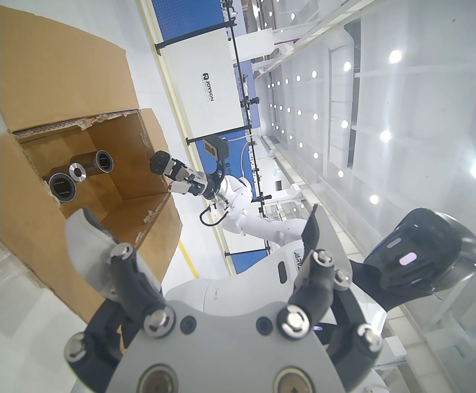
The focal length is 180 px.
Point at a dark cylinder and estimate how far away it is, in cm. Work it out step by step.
Position in the image: (96, 163)
Endpoints: (89, 152), (94, 175)
Size in pixels = sqrt((94 - 89)**2 + (175 - 152)**2) = 24 px
Physical size ~ 4.8 cm
Depth = focal length * physical size / size in pixels = 180 * 4.8 / 24 = 36.0 cm
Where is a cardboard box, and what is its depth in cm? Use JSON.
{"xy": [68, 100], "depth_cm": 21.7}
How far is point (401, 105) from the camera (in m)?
3.585
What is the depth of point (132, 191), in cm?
51.0
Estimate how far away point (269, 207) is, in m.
7.311
